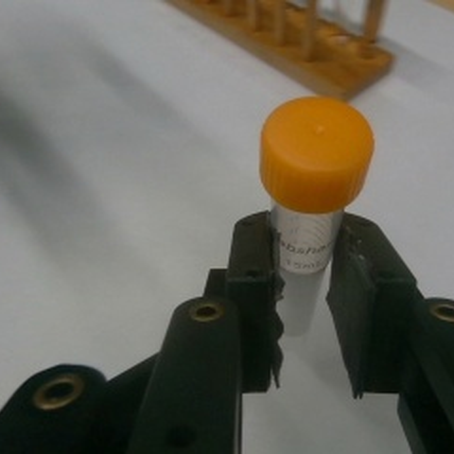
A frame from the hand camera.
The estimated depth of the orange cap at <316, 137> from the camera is 6.4 cm.
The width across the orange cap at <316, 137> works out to 1.7 cm.
